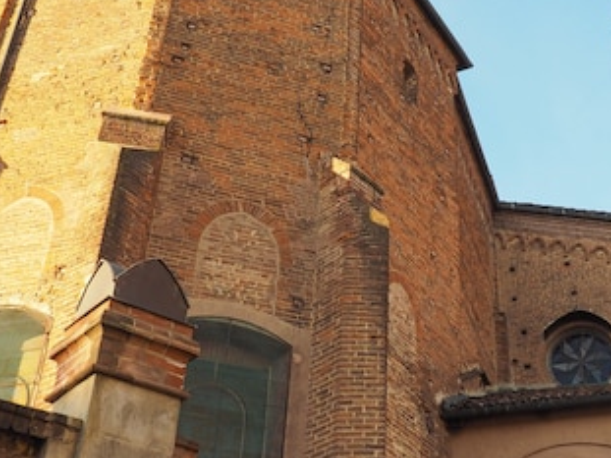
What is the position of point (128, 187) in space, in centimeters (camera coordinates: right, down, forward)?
(-196, -46, 1090)

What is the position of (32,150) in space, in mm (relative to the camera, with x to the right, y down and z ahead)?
(-3411, -993, 12395)

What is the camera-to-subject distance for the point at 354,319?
1095 cm

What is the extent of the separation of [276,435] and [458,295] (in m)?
4.97

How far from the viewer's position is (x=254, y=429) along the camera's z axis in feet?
35.2

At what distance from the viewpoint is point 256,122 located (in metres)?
12.5

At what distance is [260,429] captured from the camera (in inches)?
424

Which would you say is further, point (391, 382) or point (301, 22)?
point (301, 22)

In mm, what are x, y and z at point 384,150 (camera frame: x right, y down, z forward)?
(1117, -1116, 13588)

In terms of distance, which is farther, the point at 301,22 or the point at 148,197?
the point at 301,22

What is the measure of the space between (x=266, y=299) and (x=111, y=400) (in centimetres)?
594

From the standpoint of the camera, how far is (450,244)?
14908 millimetres

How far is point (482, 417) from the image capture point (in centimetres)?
1260

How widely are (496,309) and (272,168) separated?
7761 millimetres

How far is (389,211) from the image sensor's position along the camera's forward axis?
1315 cm

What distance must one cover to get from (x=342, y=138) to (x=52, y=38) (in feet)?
14.2

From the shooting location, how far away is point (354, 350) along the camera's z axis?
10.7 metres

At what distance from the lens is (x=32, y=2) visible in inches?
558

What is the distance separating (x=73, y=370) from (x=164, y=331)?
55 centimetres

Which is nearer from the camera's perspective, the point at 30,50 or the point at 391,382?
the point at 391,382

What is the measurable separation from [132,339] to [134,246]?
16.8 feet
